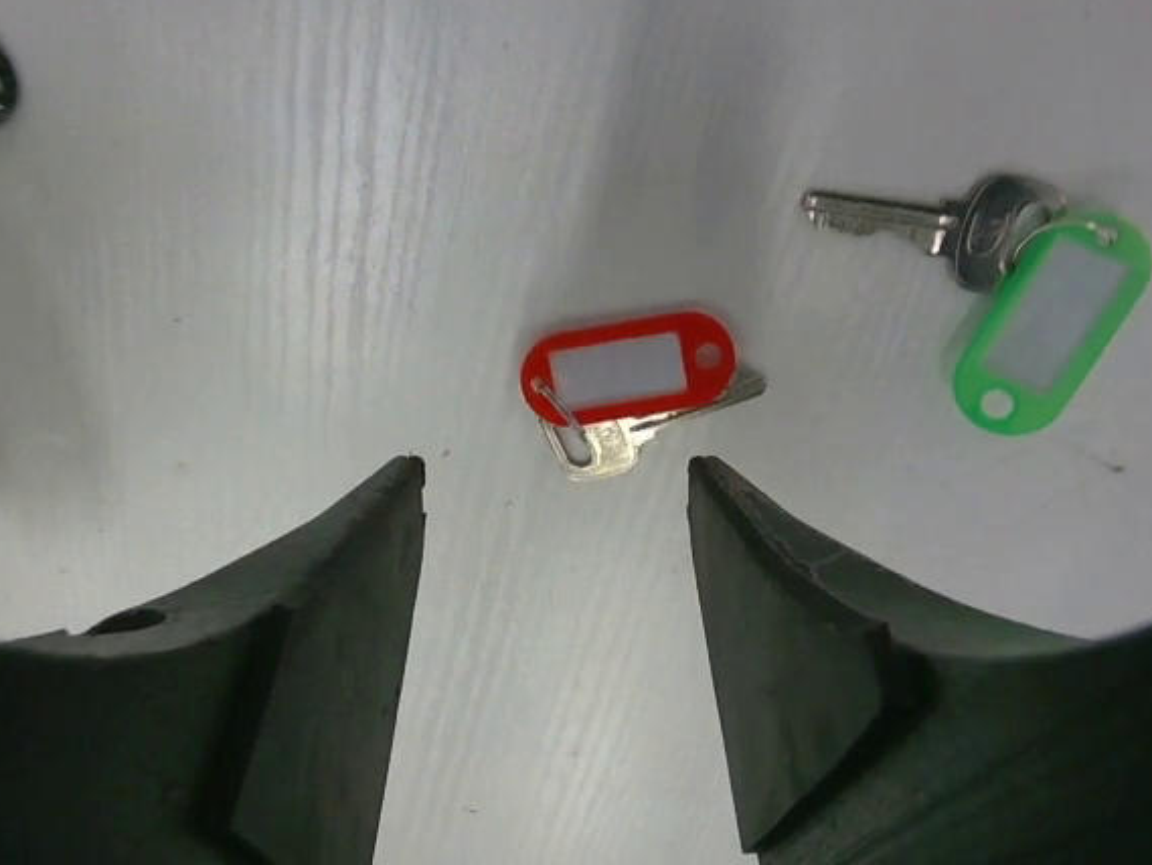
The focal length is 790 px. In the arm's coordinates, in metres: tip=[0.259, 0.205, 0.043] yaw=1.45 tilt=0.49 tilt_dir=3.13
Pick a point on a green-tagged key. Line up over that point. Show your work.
Green-tagged key: at (1082, 272)
Spot straight below the gripper: (567, 389)
Gap right in the image ≈ 0.104 m
Gap up in the image ≈ 0.033 m
Image right, in the arm's axes = (cos(yaw), sin(yaw)) = (cos(1.45), sin(1.45)) = (0.121, 0.993)
Image up, in the arm's axes = (-sin(yaw), cos(yaw)) = (-0.993, 0.121)
Move = gap right × image right + gap up × image up = 0.104 × (0.121, 0.993) + 0.033 × (-0.993, 0.121) = (-0.020, 0.107) m
New position = tip + move = (0.259, 0.205) + (-0.020, 0.107) = (0.239, 0.312) m
Distance to move = √((-0.020)² + 0.107²) = 0.109 m
Already lined up (within 0.02 m)? 0.109 ≥ 0.02, so no
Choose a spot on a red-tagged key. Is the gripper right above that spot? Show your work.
Red-tagged key: at (640, 367)
Spot straight below the gripper: (567, 389)
Gap right in the image ≈ 0.017 m
Gap up in the image ≈ 0.005 m
Image right, in the arm's axes = (cos(yaw), sin(yaw)) = (cos(1.45), sin(1.45)) = (0.121, 0.993)
Image up, in the arm's axes = (-sin(yaw), cos(yaw)) = (-0.993, 0.121)
Move = gap right × image right + gap up × image up = 0.017 × (0.121, 0.993) + 0.005 × (-0.993, 0.121) = (-0.003, 0.017) m
New position = tip + move = (0.259, 0.205) + (-0.003, 0.017) = (0.256, 0.222) m
Distance to move = √((-0.003)² + 0.017²) = 0.017 m
Lined up (within 0.02 m)? 0.017 < 0.02, so yes
